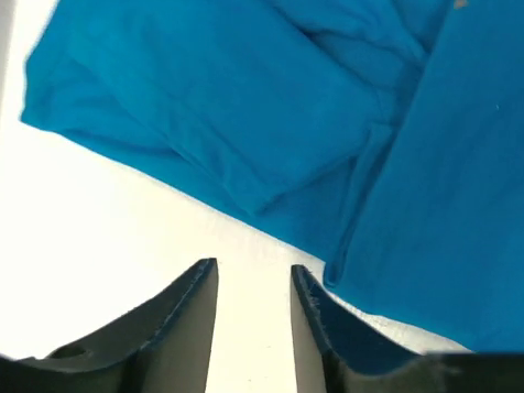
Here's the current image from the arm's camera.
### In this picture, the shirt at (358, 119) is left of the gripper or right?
right

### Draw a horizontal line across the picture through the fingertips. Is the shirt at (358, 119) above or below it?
above

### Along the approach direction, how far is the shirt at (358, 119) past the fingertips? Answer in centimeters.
8.9 cm

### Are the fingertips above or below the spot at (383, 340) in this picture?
above

